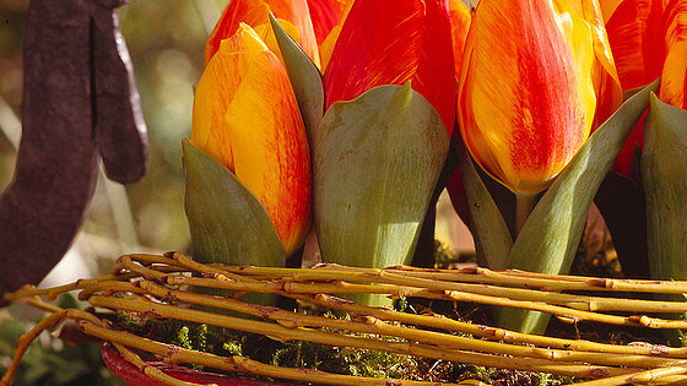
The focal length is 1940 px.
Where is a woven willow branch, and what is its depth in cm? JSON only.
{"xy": [498, 347], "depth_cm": 47.0}
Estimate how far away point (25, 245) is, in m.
0.575
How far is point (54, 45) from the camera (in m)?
0.568
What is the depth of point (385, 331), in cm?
46.9
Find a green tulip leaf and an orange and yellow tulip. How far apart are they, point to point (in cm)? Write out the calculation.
Green tulip leaf: at (569, 207), depth ≈ 49.6 cm
Orange and yellow tulip: at (534, 61), depth ≈ 48.1 cm
Difference in the image plane ≈ 3.7 cm
Depth difference = 49.6 - 48.1 = 1.5 cm
Straight-line distance = √(difference in the image plane² + depth difference²) = √(3.7² + 1.5²) = 4.0 cm
